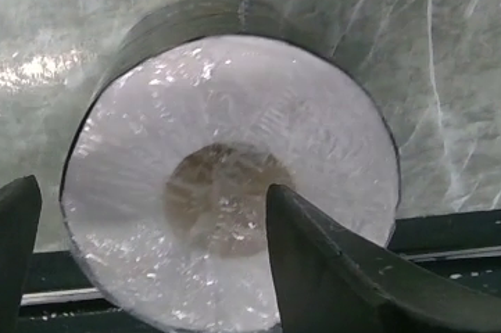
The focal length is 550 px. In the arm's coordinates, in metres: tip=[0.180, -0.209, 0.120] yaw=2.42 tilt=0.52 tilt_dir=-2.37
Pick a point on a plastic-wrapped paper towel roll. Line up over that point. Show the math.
Plastic-wrapped paper towel roll: pixel (211, 110)
Where the gripper would land: (150, 177)
Offset right in the image ≈ 0.016 m
Offset up in the image ≈ 0.021 m
Image right, in the arm's axes = (cos(yaw), sin(yaw)) = (cos(2.42), sin(2.42)) = (-0.751, 0.661)
Image up, in the arm's axes = (-sin(yaw), cos(yaw)) = (-0.661, -0.751)
Move = offset right · image right + offset up · image up = 0.016 · (-0.751, 0.661) + 0.021 · (-0.661, -0.751) = (-0.026, -0.005) m
Target = tip + move = (0.180, -0.209) + (-0.026, -0.005) = (0.154, -0.214) m
Distance to move = √((-0.026)² + (-0.005)²) = 0.026 m
Already lined up (within 0.02 m)? 0.026 ≥ 0.02, so no
